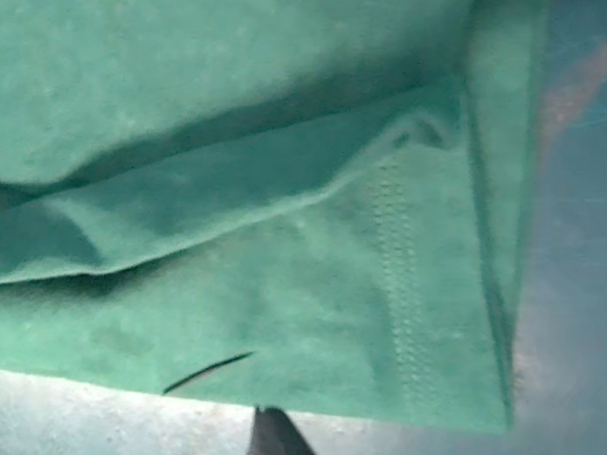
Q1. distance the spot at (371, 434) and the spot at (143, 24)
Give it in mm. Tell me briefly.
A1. Around 135 mm, point to point.

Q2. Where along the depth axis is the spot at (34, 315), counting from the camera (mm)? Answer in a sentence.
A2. I'd say 180 mm.

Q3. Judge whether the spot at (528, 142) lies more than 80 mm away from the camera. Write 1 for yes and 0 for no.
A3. 1

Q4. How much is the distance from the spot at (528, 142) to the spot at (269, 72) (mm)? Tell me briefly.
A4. 66 mm

